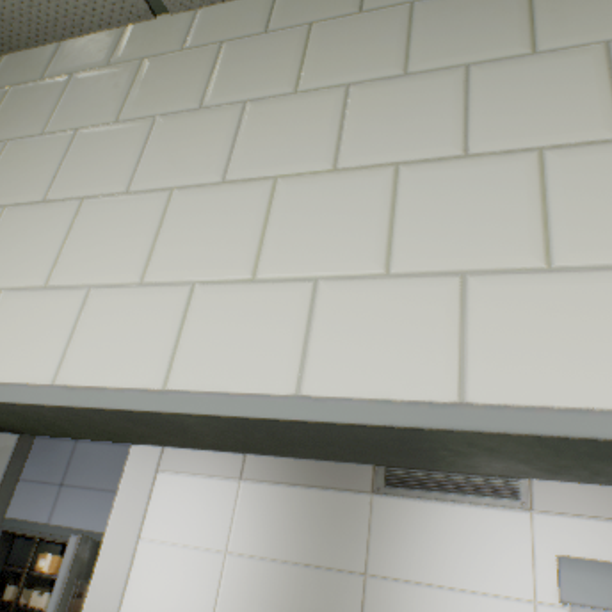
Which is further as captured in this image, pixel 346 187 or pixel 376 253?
pixel 346 187

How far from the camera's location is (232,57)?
1.43 metres

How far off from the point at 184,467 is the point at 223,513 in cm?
52

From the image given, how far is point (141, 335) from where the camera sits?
1.07 m

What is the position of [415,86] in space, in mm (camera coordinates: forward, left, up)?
(1171, -225, 458)

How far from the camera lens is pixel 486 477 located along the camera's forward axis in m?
3.79

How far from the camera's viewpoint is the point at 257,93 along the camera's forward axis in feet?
4.35

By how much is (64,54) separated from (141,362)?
1.21 m

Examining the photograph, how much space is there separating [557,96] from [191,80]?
2.87ft

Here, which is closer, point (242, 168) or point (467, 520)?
point (242, 168)

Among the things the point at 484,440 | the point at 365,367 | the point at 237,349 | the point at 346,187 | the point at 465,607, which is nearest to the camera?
the point at 484,440

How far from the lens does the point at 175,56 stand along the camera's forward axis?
1.52 metres

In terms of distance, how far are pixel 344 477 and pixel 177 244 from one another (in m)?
3.25

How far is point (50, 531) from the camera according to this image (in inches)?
235

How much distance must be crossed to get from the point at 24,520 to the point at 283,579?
146 inches

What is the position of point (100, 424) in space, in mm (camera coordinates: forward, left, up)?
(1114, 405, -230)

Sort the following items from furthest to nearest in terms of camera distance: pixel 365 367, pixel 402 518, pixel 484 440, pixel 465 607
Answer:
pixel 402 518
pixel 465 607
pixel 365 367
pixel 484 440

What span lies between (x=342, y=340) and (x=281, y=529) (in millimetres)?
3453

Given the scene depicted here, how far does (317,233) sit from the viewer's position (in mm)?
1059

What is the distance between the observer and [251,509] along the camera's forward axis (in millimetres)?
4168

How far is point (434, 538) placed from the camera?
372 cm

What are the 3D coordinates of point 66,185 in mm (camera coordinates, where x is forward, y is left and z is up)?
(1381, 595, 300)
